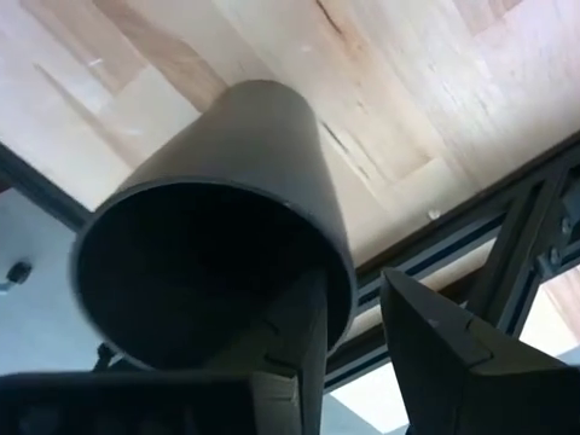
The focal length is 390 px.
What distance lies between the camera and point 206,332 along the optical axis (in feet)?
0.455

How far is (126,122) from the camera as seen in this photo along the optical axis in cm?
22.6

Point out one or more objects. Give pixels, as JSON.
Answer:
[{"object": "dark cup", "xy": [219, 207]}]

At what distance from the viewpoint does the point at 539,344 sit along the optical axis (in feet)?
0.994

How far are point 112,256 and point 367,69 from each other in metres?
0.152

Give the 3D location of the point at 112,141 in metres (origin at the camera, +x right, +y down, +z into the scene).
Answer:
(-0.100, -0.043, 0.233)

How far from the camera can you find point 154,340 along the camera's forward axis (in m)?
0.126

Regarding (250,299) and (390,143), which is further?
(390,143)

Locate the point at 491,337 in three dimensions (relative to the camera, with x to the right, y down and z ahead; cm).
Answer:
(3.6, 2.1, 6.7)

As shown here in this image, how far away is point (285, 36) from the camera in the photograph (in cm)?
19.7

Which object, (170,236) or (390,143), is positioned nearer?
(170,236)

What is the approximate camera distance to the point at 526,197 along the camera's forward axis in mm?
207

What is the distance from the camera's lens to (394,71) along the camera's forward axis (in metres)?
0.204

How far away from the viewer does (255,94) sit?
182 millimetres

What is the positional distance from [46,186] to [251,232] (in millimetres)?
148

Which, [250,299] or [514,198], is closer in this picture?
[250,299]

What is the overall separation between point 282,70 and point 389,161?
8.0cm

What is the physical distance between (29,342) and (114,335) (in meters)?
1.779
